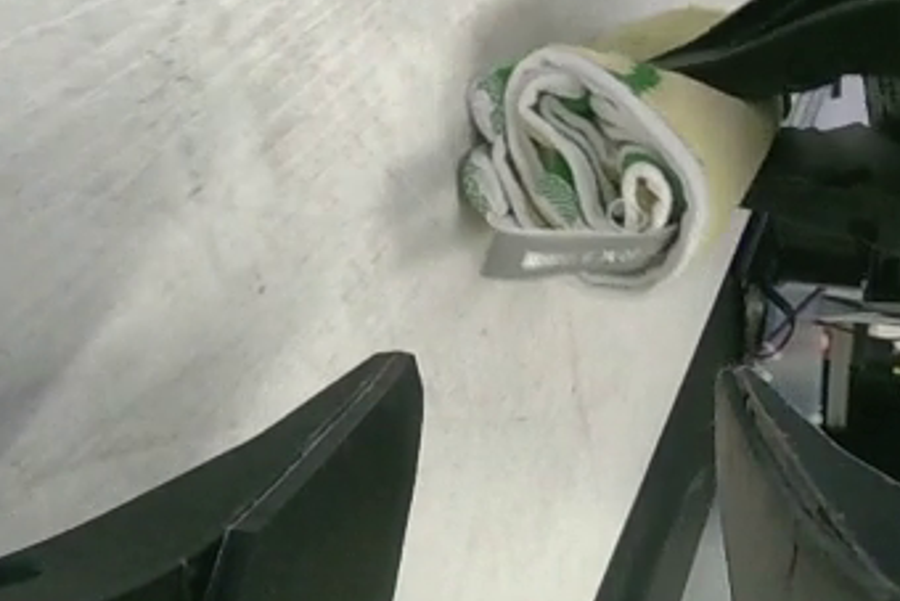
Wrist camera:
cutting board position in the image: Not in frame.
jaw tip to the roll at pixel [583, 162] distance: 11 cm.
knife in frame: N.
